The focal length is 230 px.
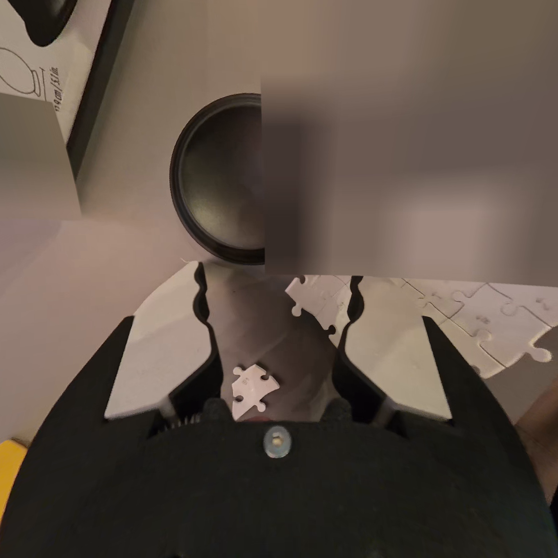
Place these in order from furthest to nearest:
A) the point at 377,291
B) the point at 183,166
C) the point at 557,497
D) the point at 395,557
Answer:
the point at 557,497, the point at 183,166, the point at 377,291, the point at 395,557

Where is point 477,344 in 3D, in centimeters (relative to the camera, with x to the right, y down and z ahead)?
(9.6, 3.2, 11.3)

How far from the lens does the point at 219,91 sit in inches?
4.95

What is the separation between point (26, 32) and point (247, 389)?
19.9 centimetres

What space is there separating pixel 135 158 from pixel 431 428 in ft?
0.572

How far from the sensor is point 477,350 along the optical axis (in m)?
0.113

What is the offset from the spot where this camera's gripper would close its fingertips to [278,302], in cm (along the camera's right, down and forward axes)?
(-0.1, 2.5, 0.7)

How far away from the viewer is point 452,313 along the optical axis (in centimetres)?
11.9

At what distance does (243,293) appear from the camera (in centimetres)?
14.8

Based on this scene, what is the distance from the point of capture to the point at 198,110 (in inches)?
5.03

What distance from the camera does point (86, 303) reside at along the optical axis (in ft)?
0.493

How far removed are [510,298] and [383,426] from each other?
91 mm

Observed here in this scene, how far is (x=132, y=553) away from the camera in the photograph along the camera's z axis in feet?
0.119

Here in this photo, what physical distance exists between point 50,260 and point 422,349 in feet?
0.663

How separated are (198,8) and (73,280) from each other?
16.7cm

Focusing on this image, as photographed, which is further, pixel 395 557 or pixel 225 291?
pixel 225 291

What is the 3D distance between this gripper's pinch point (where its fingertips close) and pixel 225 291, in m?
0.039

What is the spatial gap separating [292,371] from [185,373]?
10.5 cm

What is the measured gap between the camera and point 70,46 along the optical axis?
102 mm

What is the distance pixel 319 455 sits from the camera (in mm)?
47

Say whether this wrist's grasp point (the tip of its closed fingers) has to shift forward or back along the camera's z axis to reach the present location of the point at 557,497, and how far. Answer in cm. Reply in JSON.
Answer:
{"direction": "forward", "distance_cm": 4.7}

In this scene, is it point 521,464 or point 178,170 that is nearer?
point 521,464

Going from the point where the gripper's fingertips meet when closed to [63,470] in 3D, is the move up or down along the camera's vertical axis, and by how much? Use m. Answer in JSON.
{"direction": "down", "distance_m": 0.050}

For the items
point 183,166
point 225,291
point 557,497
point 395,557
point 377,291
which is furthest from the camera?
point 557,497

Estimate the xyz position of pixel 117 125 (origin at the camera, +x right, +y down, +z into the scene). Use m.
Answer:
(-0.089, -0.085, 0.129)

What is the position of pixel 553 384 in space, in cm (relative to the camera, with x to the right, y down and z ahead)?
(20.8, 8.0, 17.8)

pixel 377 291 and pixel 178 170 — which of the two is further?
pixel 178 170
